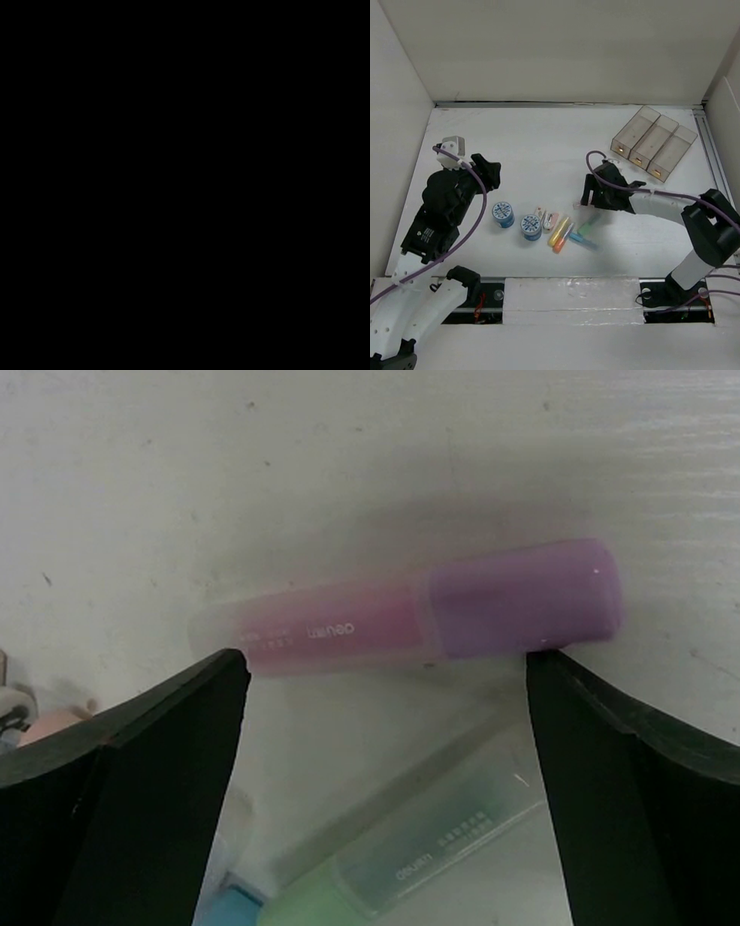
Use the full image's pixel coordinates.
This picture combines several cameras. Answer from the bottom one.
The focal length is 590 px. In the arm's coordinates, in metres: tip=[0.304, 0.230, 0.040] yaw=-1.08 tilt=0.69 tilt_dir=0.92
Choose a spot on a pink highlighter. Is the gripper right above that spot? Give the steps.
Pink highlighter: pixel (419, 613)
Where the gripper would land: (388, 655)
Offset right in the picture: about 0.008 m
Offset up in the picture: about 0.011 m
Picture right, in the arm's axes = (cos(yaw), sin(yaw)) = (cos(-1.08), sin(-1.08)) = (0.471, -0.882)
Picture up, in the arm's axes = (-sin(yaw), cos(yaw)) = (0.882, 0.471)
Move = offset right * picture right + offset up * picture up = 0.008 * (0.471, -0.882) + 0.011 * (0.882, 0.471) = (0.013, -0.002) m
Target = tip + move = (0.304, 0.230) + (0.013, -0.002) = (0.317, 0.228) m
Distance to move = sqrt(0.013^2 + (-0.002)^2) = 0.013 m
Lined up (within 0.02 m)? 0.013 < 0.02, so yes
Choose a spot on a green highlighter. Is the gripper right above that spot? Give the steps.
Green highlighter: pixel (404, 863)
Where the gripper would land: (388, 655)
Offset right in the picture: about 0.003 m
Offset up in the picture: about -0.062 m
Picture right, in the arm's axes = (cos(yaw), sin(yaw)) = (cos(-1.08), sin(-1.08)) = (0.471, -0.882)
Picture up, in the arm's axes = (-sin(yaw), cos(yaw)) = (0.882, 0.471)
Move = offset right * picture right + offset up * picture up = 0.003 * (0.471, -0.882) + (-0.062) * (0.882, 0.471) = (-0.053, -0.032) m
Target = tip + move = (0.304, 0.230) + (-0.053, -0.032) = (0.251, 0.198) m
Distance to move = sqrt((-0.053)^2 + (-0.032)^2) = 0.062 m
Lined up (within 0.02 m)? 0.062 >= 0.02, so no
